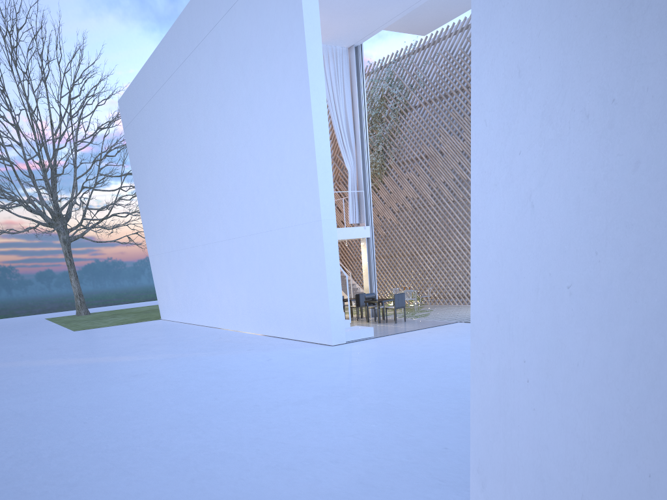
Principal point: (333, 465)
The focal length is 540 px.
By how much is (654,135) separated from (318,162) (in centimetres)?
524

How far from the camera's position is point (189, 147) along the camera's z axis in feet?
27.9

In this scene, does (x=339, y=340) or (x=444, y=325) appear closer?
(x=339, y=340)

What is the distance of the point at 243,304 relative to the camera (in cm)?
833

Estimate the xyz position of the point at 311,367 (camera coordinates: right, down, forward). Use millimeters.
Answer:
(-222, -969, 5303)

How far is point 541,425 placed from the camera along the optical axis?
171 cm

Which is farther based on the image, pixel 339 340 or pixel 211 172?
pixel 211 172

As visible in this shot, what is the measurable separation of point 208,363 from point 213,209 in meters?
3.64

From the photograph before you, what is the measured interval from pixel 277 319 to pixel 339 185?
5.24 meters

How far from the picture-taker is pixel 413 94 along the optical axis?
9.05 m

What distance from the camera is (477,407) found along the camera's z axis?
1.93 metres

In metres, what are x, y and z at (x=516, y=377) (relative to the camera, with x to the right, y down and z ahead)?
(0.60, -0.29, 1.75)

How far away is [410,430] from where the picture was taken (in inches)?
125

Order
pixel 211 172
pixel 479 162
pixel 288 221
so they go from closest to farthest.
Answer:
pixel 479 162
pixel 288 221
pixel 211 172

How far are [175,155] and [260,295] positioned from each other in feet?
11.6

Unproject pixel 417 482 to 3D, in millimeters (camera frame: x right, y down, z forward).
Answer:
(386, 77, 2455)

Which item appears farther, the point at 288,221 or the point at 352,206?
the point at 352,206

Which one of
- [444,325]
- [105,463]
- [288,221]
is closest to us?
[105,463]

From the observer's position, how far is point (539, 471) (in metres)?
1.77

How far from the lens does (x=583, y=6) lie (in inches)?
50.5

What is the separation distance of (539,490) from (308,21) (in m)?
5.79

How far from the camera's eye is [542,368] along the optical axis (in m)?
1.65

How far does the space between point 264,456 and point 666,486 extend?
6.57ft
